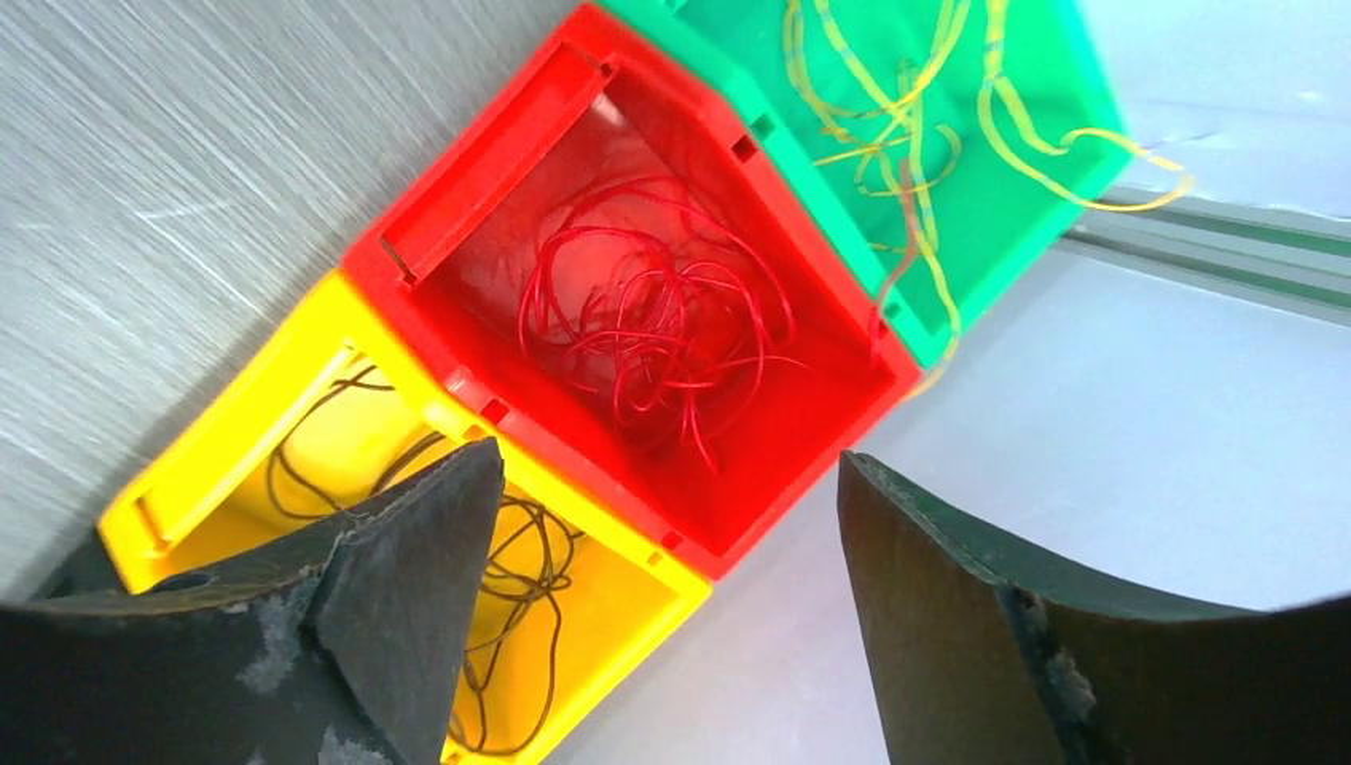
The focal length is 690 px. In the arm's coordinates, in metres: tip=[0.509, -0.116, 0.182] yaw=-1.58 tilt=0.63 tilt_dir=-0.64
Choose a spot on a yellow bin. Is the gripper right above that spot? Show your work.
Yellow bin: pixel (330, 418)
Spot straight below the gripper: (521, 294)
Error right in the picture: about -0.080 m
Error up in the picture: about -0.044 m
Picture right, in the arm's axes = (cos(yaw), sin(yaw)) = (cos(-1.58), sin(-1.58)) = (-0.009, -1.000)
Picture up, in the arm's axes = (-sin(yaw), cos(yaw)) = (1.000, -0.009)
Move = error right * picture right + error up * picture up = -0.080 * (-0.009, -1.000) + (-0.044) * (1.000, -0.009) = (-0.043, 0.080) m
New position = tip + move = (0.509, -0.116) + (-0.043, 0.080) = (0.466, -0.036) m
Length of the move = sqrt((-0.043)^2 + 0.080^2) = 0.091 m
Lined up (within 0.02 m)? 0.091 >= 0.02, so no
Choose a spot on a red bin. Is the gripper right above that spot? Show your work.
Red bin: pixel (644, 102)
Spot straight below the gripper: (521, 294)
Error right in the picture: about 0.039 m
Error up in the picture: about 0.072 m
Picture right, in the arm's axes = (cos(yaw), sin(yaw)) = (cos(-1.58), sin(-1.58)) = (-0.009, -1.000)
Picture up, in the arm's axes = (-sin(yaw), cos(yaw)) = (1.000, -0.009)
Move = error right * picture right + error up * picture up = 0.039 * (-0.009, -1.000) + 0.072 * (1.000, -0.009) = (0.072, -0.040) m
New position = tip + move = (0.509, -0.116) + (0.072, -0.040) = (0.581, -0.156) m
Length of the move = sqrt(0.072^2 + (-0.040)^2) = 0.082 m
Lined up (within 0.02 m)? 0.082 >= 0.02, so no
